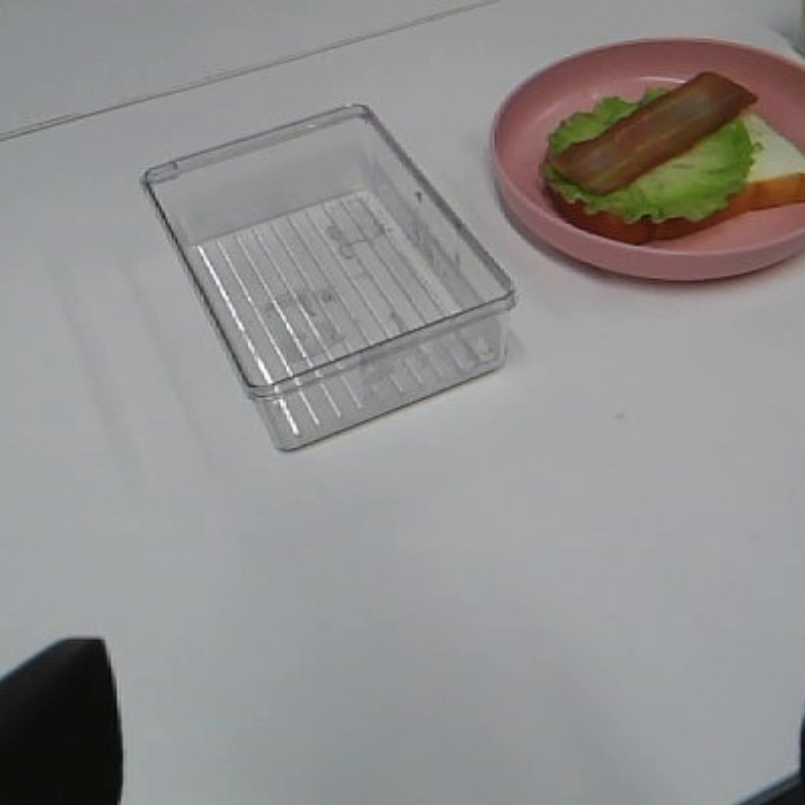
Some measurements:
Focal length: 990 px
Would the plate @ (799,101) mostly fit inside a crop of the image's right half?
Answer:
yes
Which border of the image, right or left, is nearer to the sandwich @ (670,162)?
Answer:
right
